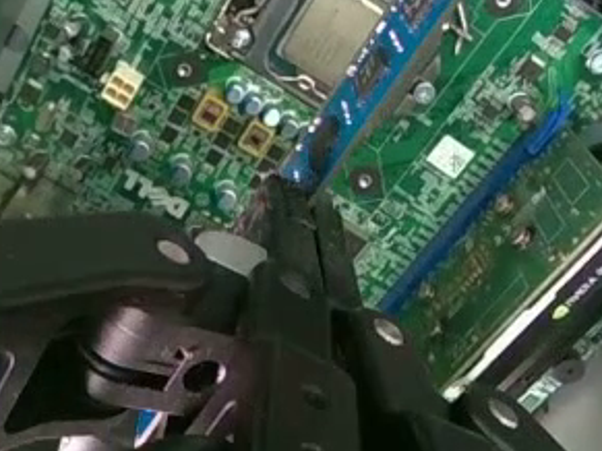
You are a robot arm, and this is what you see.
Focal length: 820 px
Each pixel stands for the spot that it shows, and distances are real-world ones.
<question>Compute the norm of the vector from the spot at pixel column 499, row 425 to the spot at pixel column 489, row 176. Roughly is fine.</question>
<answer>about 18 cm</answer>
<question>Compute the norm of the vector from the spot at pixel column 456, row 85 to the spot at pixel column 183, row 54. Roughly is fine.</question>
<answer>about 9 cm</answer>
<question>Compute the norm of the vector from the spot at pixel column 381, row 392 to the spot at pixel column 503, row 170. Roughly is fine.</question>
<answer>about 19 cm</answer>
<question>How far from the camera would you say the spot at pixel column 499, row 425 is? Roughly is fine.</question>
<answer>about 12 cm</answer>
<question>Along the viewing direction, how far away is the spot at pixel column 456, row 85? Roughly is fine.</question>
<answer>about 29 cm</answer>
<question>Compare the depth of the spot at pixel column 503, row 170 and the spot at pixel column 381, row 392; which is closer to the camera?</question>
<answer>the spot at pixel column 381, row 392</answer>
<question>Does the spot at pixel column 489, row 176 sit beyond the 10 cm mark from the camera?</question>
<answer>yes</answer>
